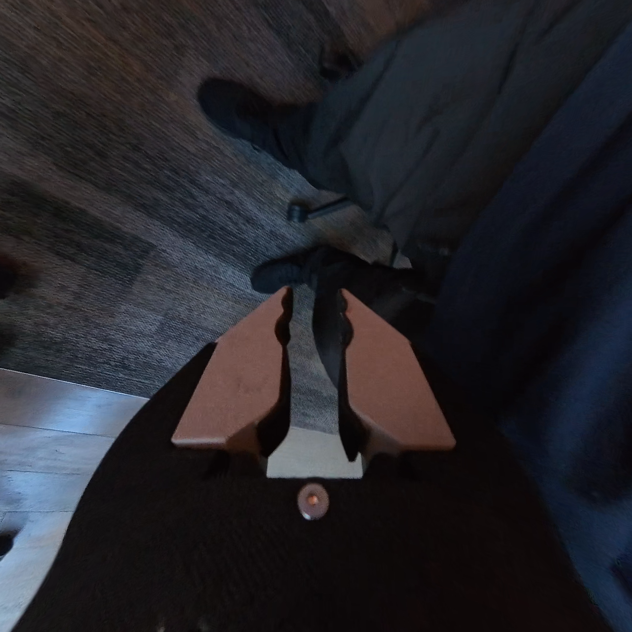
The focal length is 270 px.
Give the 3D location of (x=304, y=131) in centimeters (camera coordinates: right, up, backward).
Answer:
(-2.1, 33.6, -48.3)

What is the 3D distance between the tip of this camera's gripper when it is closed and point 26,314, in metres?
0.880

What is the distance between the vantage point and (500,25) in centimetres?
21.2

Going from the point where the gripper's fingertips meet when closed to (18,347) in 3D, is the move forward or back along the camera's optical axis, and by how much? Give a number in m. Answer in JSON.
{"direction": "forward", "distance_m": 0.525}

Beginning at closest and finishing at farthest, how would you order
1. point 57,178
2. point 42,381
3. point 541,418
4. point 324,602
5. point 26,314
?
point 324,602
point 541,418
point 57,178
point 26,314
point 42,381

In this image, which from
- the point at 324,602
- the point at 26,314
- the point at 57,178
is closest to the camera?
the point at 324,602

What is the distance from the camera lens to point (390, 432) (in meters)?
0.066

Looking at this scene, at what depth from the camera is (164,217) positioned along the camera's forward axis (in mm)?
705

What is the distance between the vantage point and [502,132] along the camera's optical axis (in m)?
0.205

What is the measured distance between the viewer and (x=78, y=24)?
52.5cm

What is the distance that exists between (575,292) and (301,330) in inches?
36.59

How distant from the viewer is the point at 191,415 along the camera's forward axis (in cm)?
7.0

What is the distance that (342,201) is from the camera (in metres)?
0.769

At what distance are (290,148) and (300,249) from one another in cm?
37.2

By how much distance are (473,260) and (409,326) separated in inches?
5.29

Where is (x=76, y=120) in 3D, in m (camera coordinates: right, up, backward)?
(-0.517, 0.422, -0.573)

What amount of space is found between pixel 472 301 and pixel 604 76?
120 mm

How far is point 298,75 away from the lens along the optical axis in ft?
2.328

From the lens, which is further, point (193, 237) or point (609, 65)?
point (193, 237)

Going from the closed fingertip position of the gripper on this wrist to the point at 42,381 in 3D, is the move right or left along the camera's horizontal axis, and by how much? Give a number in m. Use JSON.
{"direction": "left", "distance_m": 0.751}

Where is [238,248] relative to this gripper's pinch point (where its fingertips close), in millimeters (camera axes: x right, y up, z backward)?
(-238, 193, -664)

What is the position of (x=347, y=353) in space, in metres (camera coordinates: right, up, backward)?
(0.011, -0.013, -0.090)

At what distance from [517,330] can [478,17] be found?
275 millimetres

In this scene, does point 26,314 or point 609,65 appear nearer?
point 609,65

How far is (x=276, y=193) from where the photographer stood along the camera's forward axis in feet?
2.627

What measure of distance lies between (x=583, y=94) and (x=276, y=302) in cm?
18.6

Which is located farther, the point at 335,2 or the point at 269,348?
the point at 335,2
